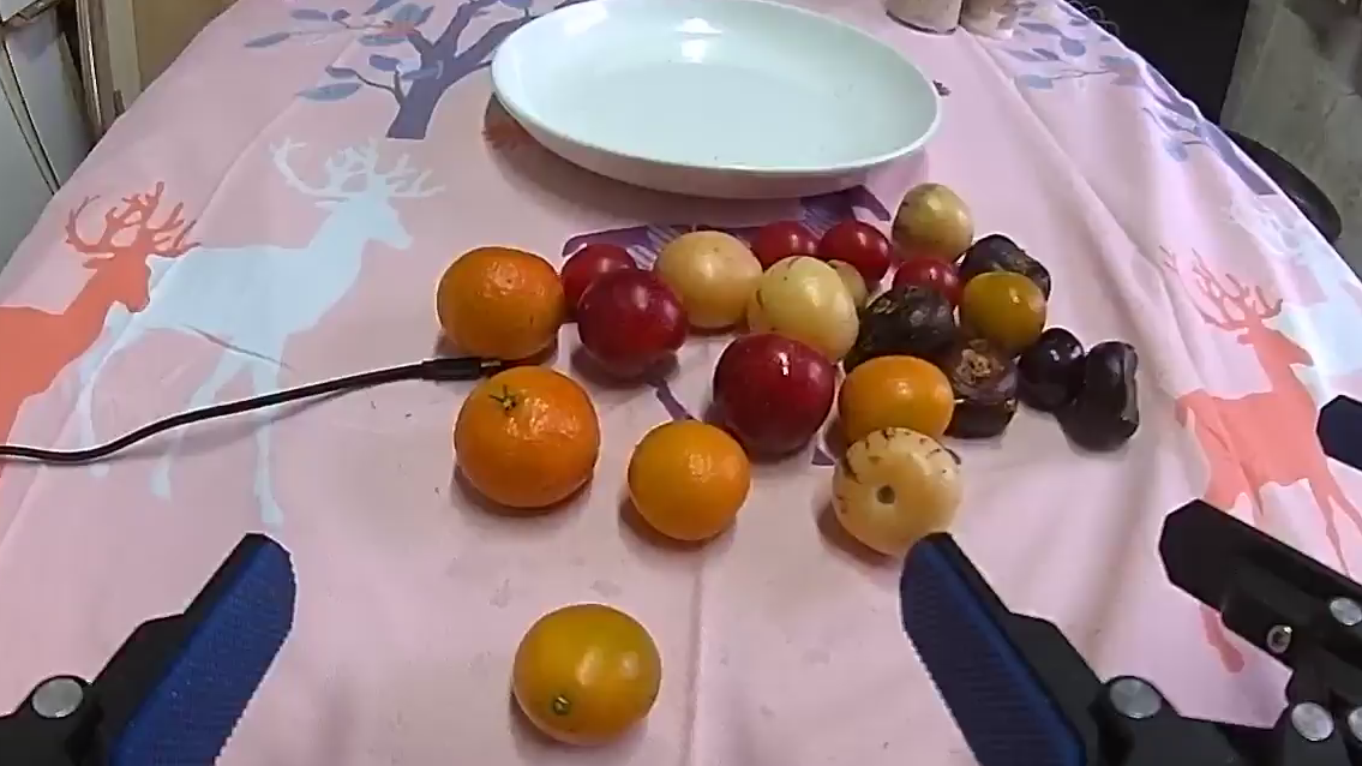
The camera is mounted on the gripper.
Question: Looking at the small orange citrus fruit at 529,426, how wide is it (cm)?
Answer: 4 centimetres or so.

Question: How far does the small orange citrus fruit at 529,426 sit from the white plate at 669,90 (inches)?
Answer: Around 11 inches.

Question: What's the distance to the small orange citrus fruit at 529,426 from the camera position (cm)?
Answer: 22 centimetres.

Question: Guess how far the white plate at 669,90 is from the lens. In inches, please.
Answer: About 17 inches.

